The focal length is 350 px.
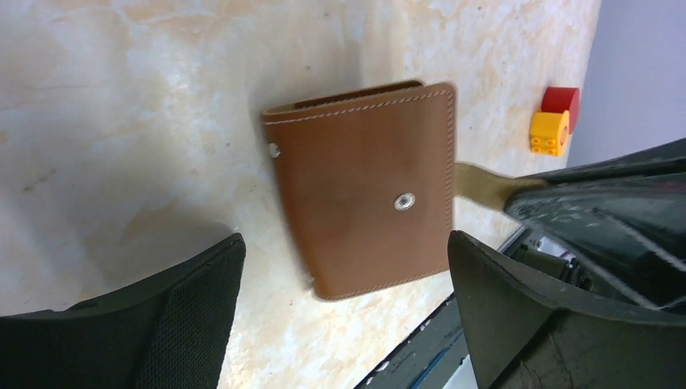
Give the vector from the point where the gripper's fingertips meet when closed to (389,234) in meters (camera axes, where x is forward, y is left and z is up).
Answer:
(0.023, -0.020, 0.000)

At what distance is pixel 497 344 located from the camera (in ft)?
0.33

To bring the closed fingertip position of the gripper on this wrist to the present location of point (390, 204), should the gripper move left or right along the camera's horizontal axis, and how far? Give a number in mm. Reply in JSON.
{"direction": "right", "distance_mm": 19}

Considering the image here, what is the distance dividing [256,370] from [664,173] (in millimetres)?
208

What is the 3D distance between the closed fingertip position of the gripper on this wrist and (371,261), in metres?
0.04

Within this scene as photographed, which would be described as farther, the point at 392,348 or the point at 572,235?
the point at 392,348

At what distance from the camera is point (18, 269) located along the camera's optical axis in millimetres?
101

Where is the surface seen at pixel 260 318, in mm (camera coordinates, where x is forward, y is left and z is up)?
(175, 44, -62)

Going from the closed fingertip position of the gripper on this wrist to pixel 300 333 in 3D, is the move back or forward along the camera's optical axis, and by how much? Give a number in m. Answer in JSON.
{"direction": "forward", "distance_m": 0.052}

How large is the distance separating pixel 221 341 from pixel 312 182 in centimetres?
7.0

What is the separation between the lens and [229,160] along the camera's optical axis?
141 mm

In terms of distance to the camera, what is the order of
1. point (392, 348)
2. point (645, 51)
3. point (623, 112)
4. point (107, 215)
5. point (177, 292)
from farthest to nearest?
point (623, 112), point (645, 51), point (392, 348), point (107, 215), point (177, 292)

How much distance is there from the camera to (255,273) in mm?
165

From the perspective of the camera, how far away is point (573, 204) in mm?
149

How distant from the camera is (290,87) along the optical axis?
15.4 centimetres

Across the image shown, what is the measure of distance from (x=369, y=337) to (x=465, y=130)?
18.3cm

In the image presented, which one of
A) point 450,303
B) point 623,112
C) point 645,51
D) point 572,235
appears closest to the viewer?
point 572,235

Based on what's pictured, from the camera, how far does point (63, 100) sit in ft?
0.32

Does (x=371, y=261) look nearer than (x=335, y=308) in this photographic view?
Yes

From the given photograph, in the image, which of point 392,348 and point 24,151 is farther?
point 392,348

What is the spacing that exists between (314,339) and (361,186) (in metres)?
0.11

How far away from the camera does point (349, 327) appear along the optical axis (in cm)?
23.7

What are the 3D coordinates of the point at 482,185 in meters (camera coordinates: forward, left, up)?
(0.168, -0.064, 0.004)

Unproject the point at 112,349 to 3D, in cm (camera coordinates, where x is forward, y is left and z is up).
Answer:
(6.5, 4.4, -2.9)

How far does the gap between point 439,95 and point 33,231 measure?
0.14m

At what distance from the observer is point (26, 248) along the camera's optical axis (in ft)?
0.33

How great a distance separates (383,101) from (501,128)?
258 millimetres
